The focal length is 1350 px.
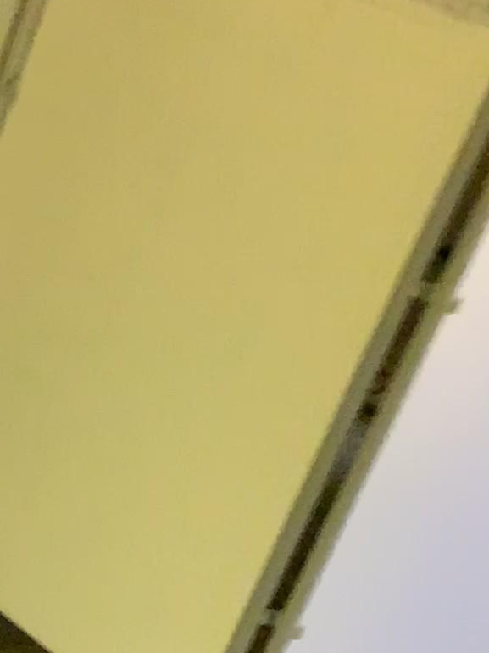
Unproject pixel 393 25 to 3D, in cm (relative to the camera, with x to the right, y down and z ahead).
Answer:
(23, -46, 217)

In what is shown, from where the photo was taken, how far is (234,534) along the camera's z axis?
2264mm

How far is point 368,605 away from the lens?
8.08ft

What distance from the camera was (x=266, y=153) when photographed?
7.51ft

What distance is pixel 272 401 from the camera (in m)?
2.24

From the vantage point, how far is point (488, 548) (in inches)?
112

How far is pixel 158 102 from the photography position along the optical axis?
242cm

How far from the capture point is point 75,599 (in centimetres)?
244

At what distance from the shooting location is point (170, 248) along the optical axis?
7.82 feet

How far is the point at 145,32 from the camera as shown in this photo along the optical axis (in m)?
2.45

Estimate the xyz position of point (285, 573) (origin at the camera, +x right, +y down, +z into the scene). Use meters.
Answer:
(0.07, 0.41, 2.20)
